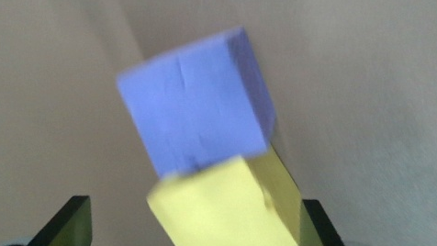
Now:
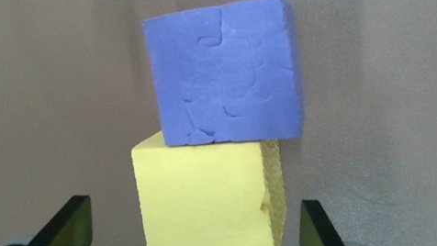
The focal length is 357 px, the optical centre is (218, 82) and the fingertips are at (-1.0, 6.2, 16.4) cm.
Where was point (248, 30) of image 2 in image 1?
[204, 72]
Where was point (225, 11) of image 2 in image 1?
[180, 61]
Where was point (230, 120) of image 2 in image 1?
[207, 147]
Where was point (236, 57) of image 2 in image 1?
[199, 96]
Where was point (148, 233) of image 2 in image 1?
out of view
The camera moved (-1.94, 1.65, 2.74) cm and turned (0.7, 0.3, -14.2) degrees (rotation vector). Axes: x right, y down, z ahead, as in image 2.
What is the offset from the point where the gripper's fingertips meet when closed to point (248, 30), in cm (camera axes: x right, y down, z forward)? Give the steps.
Match in image 1: (204, 72)
Lens distortion: small
Corrected for the turn = (204, 72) rotated by (-0.7, -0.3, 14.2) degrees = (204, 73)
Disparity in x = 204 − 248 = -44 px
Pixels from centre = 204 − 218 = -14 px
Depth = (focal length × move right − pixels from centre × move ahead) ÷ disparity = (357 × (-1.94) − (-14) × 2.74) ÷ (-44) = (-692.58 − (-38.36)) ÷ (-44) = -654.22 ÷ (-44) = 14.9 cm
Right of the camera = (x − centre x) × depth ÷ focal length = (248 − 218) × 14.9 ÷ 357 = 1.3 cm
Down from the camera = (y − centre y) × depth ÷ focal length = (30 − 82) × 14.9 ÷ 357 = -2.2 cm
Offset = (right, down, depth) − fingertips = (1.3, -2.2, 14.9) − (-1.0, 6.2, 16.4) = (2.3, -8.4, -1.5) cm
Between the fingers? no
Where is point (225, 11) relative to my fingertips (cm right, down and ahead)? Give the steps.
Match in image 1: (180, 61)
Lens distortion: small
Corrected for the turn = (180, 61) rotated by (-0.7, -0.3, 14.2) degrees = (184, 56)
Disparity in y = 56 − 11 = 45 px
Pixels from centre = 56 − 82 = -26 px
Depth = (focal length × move down − pixels from centre × move ahead) ÷ disparity = (357 × 1.65 − (-26) × 2.74) ÷ 45 = (589.05 − (-71.24)) ÷ 45 = 660.29 ÷ 45 = 14.7 cm
Right of the camera = (x − centre x) × depth ÷ focal length = (225 − 218) × 14.7 ÷ 357 = 0.3 cm
Down from the camera = (y − centre y) × depth ÷ focal length = (11 − 82) × 14.7 ÷ 357 = -2.9 cm
Offset = (right, down, depth) − fingertips = (0.3, -2.9, 14.7) − (-1.0, 6.2, 16.4) = (1.3, -9.1, -1.7) cm
Between the fingers? no
